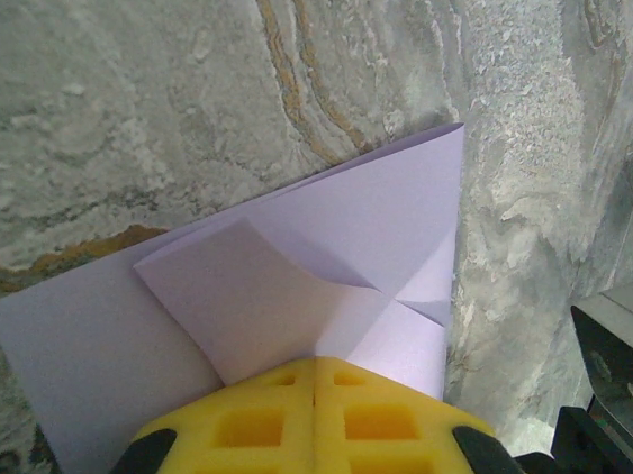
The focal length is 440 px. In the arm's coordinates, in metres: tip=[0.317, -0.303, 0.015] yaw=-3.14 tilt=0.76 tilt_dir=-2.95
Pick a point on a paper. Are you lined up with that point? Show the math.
Paper: pixel (101, 361)
Going straight down, the gripper lands at: (306, 379)
Error right in the image ~ -0.039 m
Error up in the image ~ 0.024 m
Image right, in the arm's axes = (cos(yaw), sin(yaw)) = (cos(-3.14), sin(-3.14)) = (-1.000, -0.002)
Image up, in the arm's axes = (-sin(yaw), cos(yaw)) = (0.002, -1.000)
Move = error right * image right + error up * image up = -0.039 * (-1.000, -0.002) + 0.024 * (0.002, -1.000) = (0.039, -0.024) m
Goal = tip + move = (0.317, -0.303) + (0.039, -0.024) = (0.356, -0.327) m
Distance to move = sqrt(0.039**2 + (-0.024)**2) = 0.046 m
Lined up (within 0.02 m)? 0.046 >= 0.02, so no
